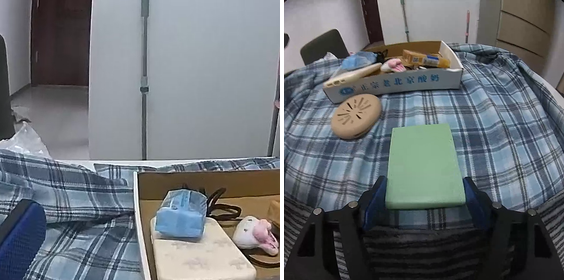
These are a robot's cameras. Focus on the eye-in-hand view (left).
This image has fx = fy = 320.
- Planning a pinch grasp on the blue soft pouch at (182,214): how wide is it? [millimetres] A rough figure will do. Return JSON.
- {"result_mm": 42}
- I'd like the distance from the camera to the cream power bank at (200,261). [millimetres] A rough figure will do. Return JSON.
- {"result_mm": 227}
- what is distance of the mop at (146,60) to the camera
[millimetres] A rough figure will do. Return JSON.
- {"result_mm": 1402}
